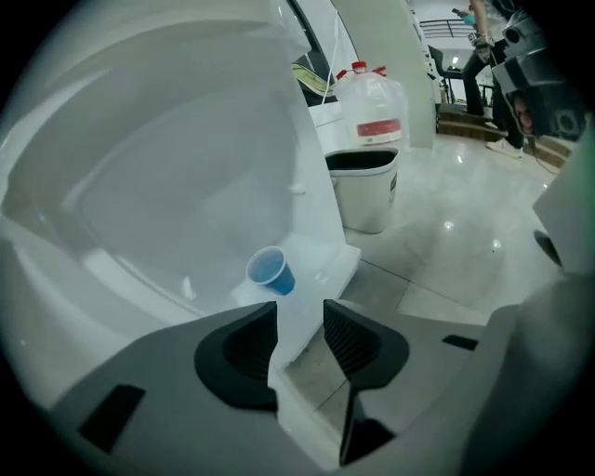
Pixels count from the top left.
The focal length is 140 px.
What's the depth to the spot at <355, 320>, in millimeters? approx. 61 millimeters
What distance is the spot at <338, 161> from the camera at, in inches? approx. 16.8 inches
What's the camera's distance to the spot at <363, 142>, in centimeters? approx. 51.2 centimeters
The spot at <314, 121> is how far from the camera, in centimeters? approx. 50.4 centimeters
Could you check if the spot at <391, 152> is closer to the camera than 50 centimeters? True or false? true
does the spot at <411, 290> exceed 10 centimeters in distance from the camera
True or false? true
